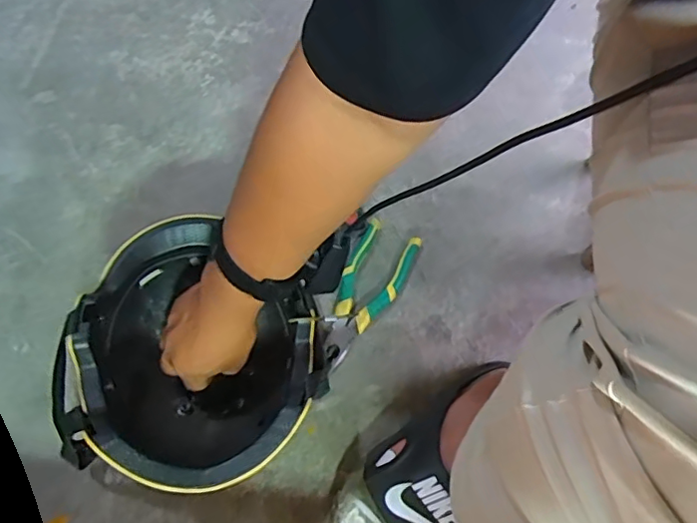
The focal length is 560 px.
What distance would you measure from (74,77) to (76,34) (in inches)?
3.16

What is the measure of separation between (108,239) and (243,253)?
365 mm

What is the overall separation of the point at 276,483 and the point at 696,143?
520 mm

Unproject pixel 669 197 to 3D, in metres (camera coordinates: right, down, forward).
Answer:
(0.107, -0.021, 0.186)

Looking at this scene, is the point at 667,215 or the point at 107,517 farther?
the point at 107,517

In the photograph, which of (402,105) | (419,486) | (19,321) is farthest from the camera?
(19,321)

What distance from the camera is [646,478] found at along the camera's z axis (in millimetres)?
153

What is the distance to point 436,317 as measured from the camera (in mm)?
655

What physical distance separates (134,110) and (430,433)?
583 millimetres

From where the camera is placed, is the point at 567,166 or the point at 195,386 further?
the point at 567,166

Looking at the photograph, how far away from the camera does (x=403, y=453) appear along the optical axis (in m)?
0.541

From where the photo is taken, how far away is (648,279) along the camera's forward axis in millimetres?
174

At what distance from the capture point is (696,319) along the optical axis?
148 millimetres

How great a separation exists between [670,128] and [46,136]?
2.548 ft

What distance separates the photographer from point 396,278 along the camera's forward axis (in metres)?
0.662

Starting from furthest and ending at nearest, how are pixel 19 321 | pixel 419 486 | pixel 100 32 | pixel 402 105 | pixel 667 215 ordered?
pixel 100 32 > pixel 19 321 > pixel 419 486 > pixel 402 105 > pixel 667 215

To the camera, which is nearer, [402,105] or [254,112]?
[402,105]

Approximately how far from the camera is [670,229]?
6.95 inches

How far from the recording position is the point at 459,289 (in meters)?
0.670

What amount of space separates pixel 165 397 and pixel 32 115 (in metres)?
0.466

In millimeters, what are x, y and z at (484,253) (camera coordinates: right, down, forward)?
(170, -11, 695)

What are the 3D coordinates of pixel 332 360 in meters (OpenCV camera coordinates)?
(-0.018, 0.112, 0.625)

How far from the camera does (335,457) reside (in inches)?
23.46
